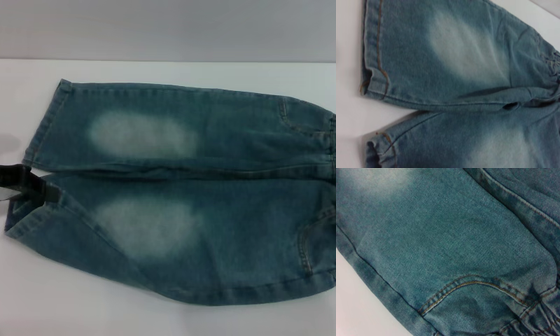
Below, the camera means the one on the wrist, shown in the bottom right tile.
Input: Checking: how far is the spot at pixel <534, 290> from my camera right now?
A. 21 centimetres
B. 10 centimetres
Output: A
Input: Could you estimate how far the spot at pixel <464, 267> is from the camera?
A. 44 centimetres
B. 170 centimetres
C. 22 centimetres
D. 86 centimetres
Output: C
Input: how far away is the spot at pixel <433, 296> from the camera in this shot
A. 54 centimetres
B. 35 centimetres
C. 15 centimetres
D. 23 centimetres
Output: D
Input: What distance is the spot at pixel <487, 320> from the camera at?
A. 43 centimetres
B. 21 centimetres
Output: B
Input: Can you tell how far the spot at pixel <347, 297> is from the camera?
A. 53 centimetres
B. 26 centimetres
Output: B
